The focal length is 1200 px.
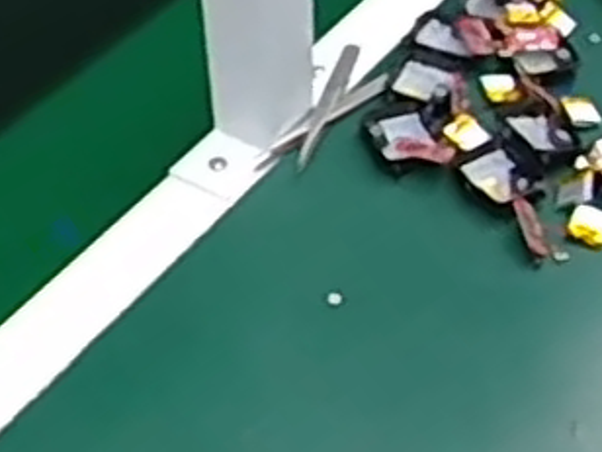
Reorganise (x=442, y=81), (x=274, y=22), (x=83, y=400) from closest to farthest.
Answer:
1. (x=83, y=400)
2. (x=274, y=22)
3. (x=442, y=81)

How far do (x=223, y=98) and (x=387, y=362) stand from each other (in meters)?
0.17

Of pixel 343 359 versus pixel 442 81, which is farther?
pixel 442 81

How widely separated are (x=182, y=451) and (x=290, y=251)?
0.11 meters

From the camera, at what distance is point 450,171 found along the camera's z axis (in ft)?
1.99

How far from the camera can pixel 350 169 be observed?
61.5 centimetres

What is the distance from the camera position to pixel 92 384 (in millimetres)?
528

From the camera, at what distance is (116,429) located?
1.685 feet

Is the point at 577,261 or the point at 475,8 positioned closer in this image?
the point at 577,261

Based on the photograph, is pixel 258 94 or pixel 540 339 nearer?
pixel 540 339

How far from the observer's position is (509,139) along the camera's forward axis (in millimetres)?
619

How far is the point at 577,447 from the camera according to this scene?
500 millimetres

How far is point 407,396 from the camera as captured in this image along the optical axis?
0.52 meters

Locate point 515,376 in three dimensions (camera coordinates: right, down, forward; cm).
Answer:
(9.5, 6.7, 52.3)

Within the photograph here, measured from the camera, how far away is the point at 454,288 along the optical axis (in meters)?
0.55

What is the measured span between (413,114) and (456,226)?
3.21 inches

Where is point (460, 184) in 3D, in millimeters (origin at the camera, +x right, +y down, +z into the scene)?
(80, -21, 601)

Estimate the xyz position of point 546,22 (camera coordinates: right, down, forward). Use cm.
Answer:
(14.0, -11.6, 68.2)

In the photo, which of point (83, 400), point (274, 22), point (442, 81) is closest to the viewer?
point (83, 400)

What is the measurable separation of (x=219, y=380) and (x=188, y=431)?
0.093 feet

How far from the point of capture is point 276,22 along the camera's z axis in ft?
1.92

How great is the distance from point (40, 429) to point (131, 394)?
0.136ft

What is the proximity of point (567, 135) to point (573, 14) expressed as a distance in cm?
10.5
